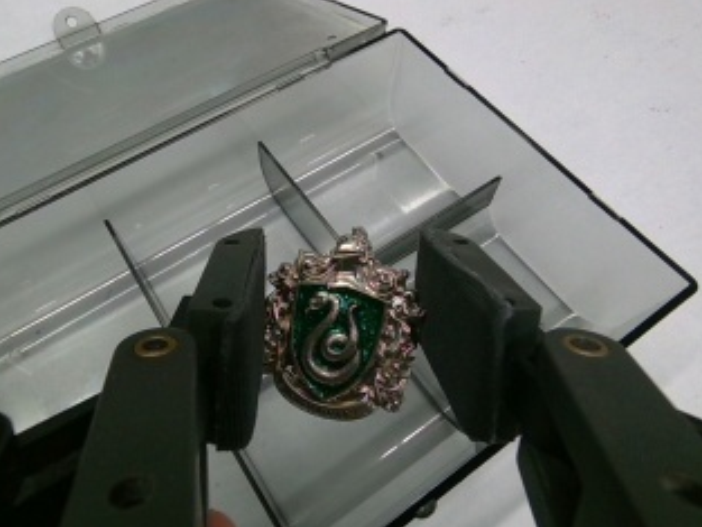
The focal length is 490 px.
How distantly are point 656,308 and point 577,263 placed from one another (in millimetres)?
32

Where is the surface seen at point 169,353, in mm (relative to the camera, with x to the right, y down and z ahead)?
(-25, 12, 66)

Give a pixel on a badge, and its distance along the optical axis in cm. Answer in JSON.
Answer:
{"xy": [339, 326], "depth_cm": 8.8}

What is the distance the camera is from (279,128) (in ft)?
0.68

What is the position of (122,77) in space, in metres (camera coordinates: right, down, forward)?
(-0.106, -0.087, 0.217)

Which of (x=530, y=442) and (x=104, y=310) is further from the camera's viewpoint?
(x=104, y=310)

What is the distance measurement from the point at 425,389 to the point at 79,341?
11.9 centimetres

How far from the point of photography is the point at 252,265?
90mm

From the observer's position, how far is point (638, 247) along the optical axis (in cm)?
14.1

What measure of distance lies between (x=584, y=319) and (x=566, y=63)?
129 millimetres

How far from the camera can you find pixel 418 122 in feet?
0.64

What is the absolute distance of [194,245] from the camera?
7.10 inches

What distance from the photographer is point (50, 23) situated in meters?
0.24

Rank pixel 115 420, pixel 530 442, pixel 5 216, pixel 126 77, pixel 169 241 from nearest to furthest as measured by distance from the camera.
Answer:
1. pixel 115 420
2. pixel 530 442
3. pixel 5 216
4. pixel 169 241
5. pixel 126 77

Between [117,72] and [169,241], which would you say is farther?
[117,72]

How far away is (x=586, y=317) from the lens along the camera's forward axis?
174 millimetres

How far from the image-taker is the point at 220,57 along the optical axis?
22.4 centimetres

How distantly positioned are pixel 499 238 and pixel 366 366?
0.387ft
